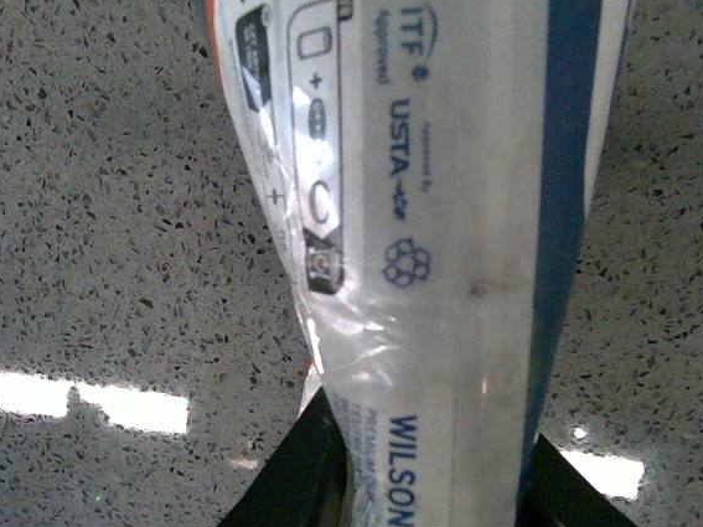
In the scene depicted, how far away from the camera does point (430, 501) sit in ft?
0.207

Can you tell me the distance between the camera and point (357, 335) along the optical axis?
6.3 cm

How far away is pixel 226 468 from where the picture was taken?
0.155 meters

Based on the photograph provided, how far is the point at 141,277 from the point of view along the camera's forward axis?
0.146 m

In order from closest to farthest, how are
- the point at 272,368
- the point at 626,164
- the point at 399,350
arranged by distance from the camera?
the point at 399,350
the point at 626,164
the point at 272,368

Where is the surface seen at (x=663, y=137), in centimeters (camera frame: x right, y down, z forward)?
(7.8, -3.2, 12.3)

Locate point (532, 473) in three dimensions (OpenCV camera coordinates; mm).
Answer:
(25, 29, 68)

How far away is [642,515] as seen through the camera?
0.142 metres

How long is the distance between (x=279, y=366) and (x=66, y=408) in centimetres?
7.4

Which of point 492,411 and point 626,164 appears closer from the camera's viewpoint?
point 492,411

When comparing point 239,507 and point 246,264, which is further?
point 246,264

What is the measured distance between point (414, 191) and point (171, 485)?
0.146 meters

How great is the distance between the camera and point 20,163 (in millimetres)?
144

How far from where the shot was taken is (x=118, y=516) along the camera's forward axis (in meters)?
0.164

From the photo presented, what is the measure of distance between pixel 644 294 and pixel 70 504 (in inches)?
7.60

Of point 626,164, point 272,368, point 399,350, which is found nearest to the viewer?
point 399,350

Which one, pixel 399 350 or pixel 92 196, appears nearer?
pixel 399 350

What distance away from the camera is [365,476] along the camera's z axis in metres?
0.067

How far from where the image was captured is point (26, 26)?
136mm

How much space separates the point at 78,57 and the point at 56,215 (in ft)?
0.148

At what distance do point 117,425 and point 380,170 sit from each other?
14.1 centimetres

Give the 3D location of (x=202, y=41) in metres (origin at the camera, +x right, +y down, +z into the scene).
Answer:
(-0.039, -0.058, 0.131)

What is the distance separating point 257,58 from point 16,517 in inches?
7.42
